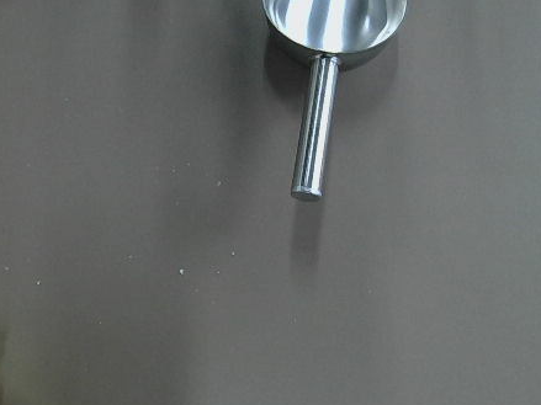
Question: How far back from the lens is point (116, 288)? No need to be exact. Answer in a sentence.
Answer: Point (116, 288) lies at roughly 0.38m from the camera.

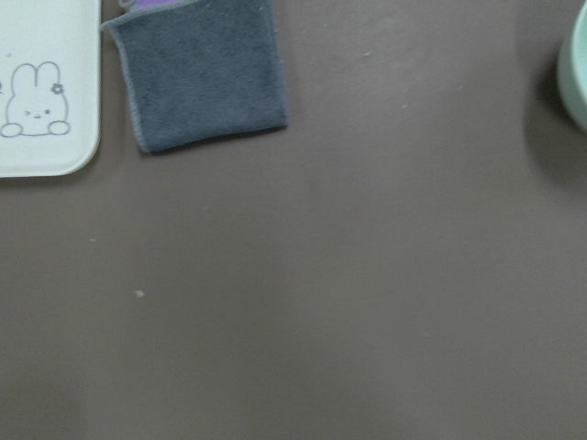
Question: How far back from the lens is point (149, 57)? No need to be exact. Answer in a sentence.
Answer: Point (149, 57) lies at roughly 0.34m from the camera.

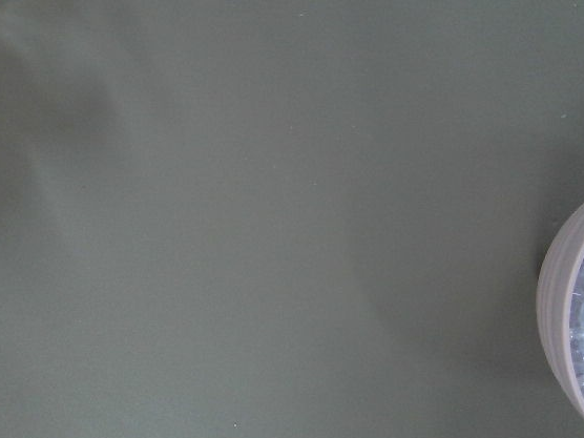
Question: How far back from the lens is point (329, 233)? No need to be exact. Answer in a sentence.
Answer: Point (329, 233) lies at roughly 0.35m from the camera.

